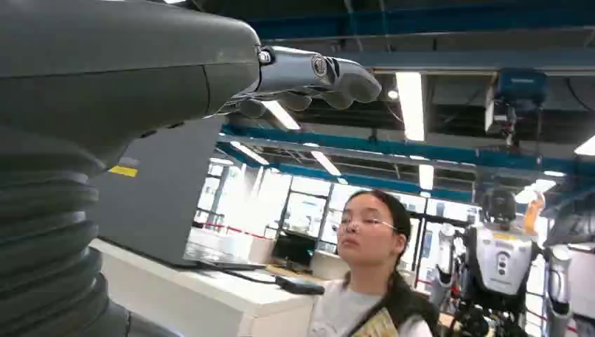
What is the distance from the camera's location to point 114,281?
0.45 metres

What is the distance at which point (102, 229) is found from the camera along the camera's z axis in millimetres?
482

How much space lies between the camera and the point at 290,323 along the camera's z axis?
42.7 cm

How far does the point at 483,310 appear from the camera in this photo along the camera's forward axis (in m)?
1.86

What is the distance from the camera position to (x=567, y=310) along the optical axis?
1.75 m
